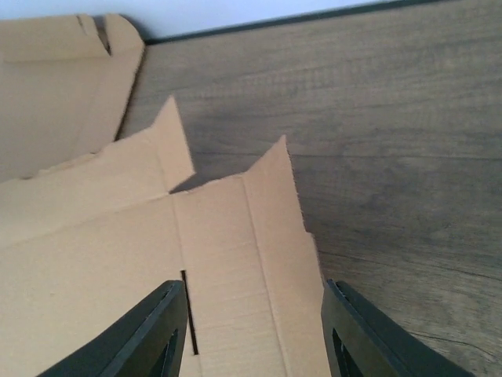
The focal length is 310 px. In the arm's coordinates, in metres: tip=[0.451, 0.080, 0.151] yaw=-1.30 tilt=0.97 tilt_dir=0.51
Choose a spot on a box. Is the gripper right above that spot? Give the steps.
Box: at (95, 231)
Where the gripper would land: (320, 328)
Offset right in the image ≈ -0.184 m
Offset up in the image ≈ 0.079 m
Image right, in the arm's axes = (cos(yaw), sin(yaw)) = (cos(-1.30), sin(-1.30)) = (0.267, -0.964)
Image up, in the arm's axes = (-sin(yaw), cos(yaw)) = (0.964, 0.267)
Move = offset right × image right + offset up × image up = -0.184 × (0.267, -0.964) + 0.079 × (0.964, 0.267) = (0.027, 0.198) m
Goal = tip + move = (0.451, 0.080) + (0.027, 0.198) = (0.478, 0.278) m
Distance to move = √(0.027² + 0.198²) = 0.200 m
Lined up (within 0.02 m)? 0.200 ≥ 0.02, so no
